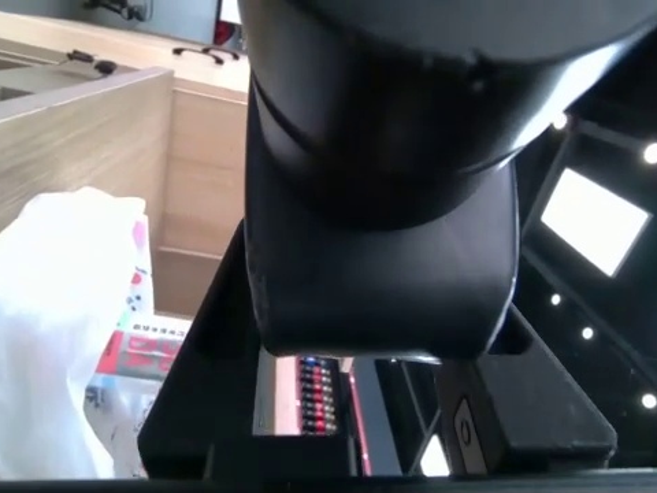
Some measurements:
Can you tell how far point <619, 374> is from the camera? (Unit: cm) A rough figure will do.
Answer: 280 cm
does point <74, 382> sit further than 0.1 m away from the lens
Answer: yes
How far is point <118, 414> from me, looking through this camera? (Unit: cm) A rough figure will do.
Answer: 43 cm
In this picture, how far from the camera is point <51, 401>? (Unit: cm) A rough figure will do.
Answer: 26 cm
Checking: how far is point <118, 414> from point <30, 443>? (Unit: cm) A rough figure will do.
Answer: 17 cm
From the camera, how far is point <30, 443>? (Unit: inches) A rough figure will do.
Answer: 11 in
